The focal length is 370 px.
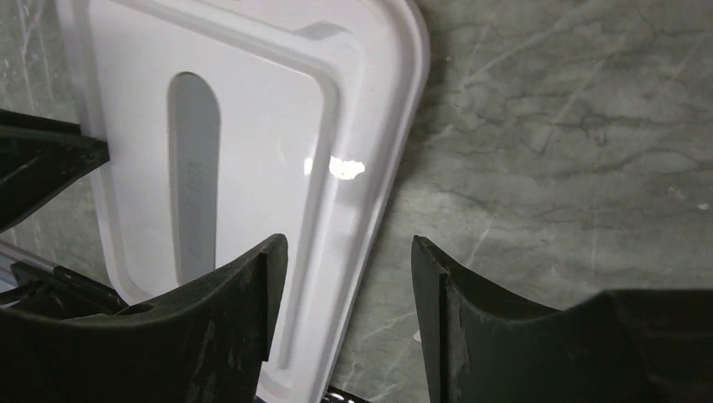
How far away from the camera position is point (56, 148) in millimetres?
217

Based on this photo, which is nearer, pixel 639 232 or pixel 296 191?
pixel 639 232

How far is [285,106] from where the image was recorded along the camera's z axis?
0.18 metres

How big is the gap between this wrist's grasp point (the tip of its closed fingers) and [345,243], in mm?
38

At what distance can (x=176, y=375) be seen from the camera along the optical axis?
62 mm

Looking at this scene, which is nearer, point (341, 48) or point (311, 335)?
point (341, 48)

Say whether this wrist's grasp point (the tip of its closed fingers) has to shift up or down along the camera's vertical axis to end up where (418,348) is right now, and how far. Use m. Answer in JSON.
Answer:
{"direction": "down", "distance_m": 0.068}

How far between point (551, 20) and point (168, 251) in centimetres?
27.7

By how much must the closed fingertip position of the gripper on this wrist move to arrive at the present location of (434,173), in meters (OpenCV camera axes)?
(0.039, -0.031, 0.020)

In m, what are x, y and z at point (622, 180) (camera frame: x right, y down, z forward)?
(0.099, -0.007, 0.137)

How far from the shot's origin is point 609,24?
123 mm

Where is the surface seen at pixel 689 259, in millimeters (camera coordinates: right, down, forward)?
(124, 23, 137)

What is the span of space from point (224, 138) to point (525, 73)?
15.3 centimetres

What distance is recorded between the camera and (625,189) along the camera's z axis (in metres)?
0.14

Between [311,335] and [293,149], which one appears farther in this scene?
[311,335]

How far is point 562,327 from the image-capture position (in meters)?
0.04

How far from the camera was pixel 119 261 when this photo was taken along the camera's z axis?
316 mm

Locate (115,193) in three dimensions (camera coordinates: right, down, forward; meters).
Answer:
(-0.189, -0.005, 0.276)

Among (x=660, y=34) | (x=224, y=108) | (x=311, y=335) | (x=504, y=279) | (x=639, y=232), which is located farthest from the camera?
(x=311, y=335)

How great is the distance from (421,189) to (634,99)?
88 mm

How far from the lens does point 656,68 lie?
0.399ft

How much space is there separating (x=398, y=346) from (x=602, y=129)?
157 mm

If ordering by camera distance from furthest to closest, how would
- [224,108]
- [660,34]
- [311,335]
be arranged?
[311,335]
[224,108]
[660,34]

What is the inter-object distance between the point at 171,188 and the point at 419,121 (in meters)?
0.17

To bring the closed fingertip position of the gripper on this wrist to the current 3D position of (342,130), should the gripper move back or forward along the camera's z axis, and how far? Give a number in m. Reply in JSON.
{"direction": "forward", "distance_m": 0.021}

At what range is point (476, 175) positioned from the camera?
0.16 metres

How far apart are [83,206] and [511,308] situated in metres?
0.38
